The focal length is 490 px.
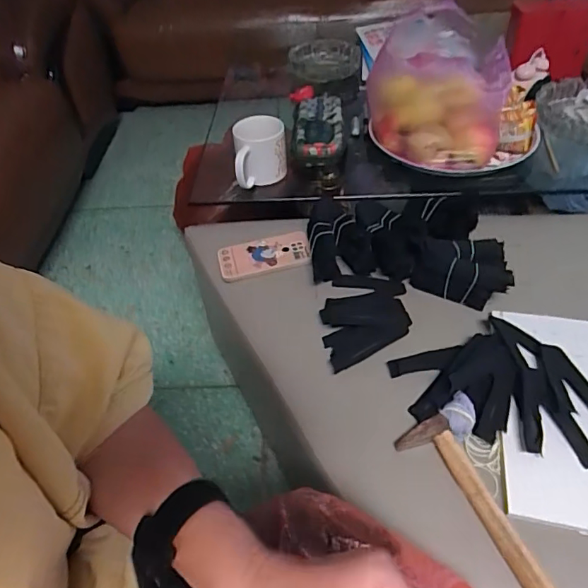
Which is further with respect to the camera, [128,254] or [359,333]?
[128,254]

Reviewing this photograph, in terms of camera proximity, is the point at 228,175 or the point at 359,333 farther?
the point at 228,175

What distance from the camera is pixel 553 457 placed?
0.551 metres

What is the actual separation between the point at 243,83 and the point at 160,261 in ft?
4.237

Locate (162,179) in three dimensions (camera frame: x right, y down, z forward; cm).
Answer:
(-46.0, -39.9, 170.2)

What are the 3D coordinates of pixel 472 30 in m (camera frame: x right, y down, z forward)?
(0.334, -0.494, 0.912)

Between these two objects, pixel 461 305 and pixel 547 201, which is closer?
pixel 461 305

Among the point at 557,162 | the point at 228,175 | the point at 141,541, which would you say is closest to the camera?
the point at 141,541

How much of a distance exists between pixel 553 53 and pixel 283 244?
2.531 ft

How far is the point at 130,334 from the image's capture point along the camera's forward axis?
379 millimetres

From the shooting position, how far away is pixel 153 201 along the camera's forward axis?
1583mm

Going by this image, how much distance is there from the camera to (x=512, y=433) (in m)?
0.571

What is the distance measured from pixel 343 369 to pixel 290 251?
0.800 feet

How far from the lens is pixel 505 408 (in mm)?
587

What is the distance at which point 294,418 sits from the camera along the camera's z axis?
2.227 feet

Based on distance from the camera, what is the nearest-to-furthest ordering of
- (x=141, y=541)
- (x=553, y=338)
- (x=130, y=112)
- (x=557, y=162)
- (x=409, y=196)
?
(x=141, y=541) → (x=553, y=338) → (x=409, y=196) → (x=557, y=162) → (x=130, y=112)

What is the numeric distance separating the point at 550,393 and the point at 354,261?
0.324 meters

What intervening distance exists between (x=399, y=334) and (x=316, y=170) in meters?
0.399

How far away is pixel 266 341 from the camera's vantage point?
28.20 inches

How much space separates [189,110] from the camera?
1.890 meters

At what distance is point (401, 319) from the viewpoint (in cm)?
70.2

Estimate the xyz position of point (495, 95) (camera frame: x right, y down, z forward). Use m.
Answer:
(0.350, -0.345, 0.845)

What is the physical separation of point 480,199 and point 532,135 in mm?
138
